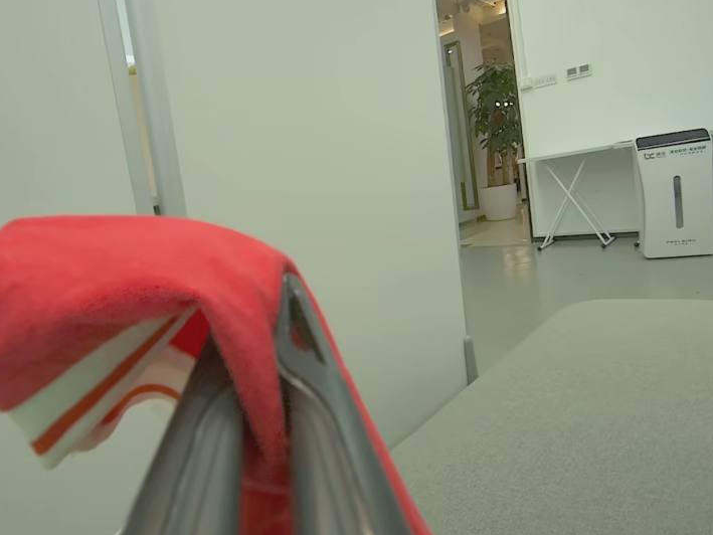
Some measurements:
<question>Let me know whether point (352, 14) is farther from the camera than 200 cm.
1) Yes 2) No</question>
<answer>2</answer>
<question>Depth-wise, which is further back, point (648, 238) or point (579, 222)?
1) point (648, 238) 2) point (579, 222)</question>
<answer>2</answer>
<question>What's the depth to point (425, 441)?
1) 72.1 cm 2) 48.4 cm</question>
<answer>1</answer>
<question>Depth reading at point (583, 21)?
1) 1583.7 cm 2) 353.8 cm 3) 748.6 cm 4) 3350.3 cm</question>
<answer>2</answer>
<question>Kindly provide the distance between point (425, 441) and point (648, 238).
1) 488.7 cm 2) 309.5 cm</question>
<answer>2</answer>
